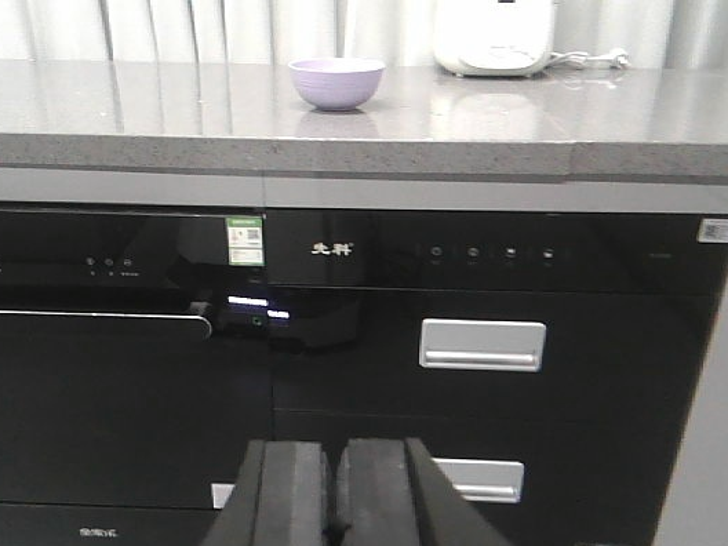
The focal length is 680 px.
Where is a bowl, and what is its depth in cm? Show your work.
Location: (331, 83)
Edges: (294, 84), (378, 84)
Size in the image = 378 − 294 = 84 px
Actual size ≈ 11.5 cm
Depth = focal length × actual size / size in the image = 680 × 11.5 / 84 = 93.1 cm
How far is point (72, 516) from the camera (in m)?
1.11
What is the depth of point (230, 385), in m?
0.98
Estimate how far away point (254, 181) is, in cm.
84.6
